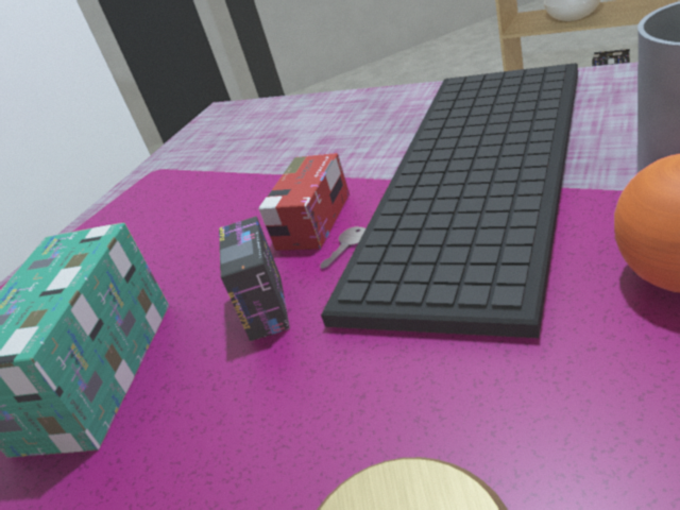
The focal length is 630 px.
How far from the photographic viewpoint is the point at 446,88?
24.26 inches

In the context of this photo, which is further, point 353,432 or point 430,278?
point 430,278

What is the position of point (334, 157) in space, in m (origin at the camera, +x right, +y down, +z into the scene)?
(-0.005, -0.077, 0.503)

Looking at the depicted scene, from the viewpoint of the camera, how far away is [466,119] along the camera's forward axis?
555 mm

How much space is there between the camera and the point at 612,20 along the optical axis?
64.25 inches

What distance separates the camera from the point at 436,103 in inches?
23.68

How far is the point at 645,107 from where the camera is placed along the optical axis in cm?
40.2

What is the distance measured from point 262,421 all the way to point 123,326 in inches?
4.75

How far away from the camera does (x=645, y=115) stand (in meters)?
0.41

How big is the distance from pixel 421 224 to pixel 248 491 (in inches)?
8.29

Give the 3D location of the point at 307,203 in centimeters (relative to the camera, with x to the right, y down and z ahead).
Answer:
(-2.3, -3.7, 45.4)

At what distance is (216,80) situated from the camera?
5.245 feet

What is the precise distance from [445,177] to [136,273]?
235 millimetres

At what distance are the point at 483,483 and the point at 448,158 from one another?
304 millimetres

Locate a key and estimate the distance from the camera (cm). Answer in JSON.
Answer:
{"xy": [345, 242], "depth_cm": 46.7}

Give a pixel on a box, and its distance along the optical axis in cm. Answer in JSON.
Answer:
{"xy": [305, 202], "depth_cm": 45.5}

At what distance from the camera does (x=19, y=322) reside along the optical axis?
13.95 inches

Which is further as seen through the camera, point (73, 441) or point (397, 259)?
point (397, 259)

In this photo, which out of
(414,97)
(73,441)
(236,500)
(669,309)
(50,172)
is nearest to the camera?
(236,500)
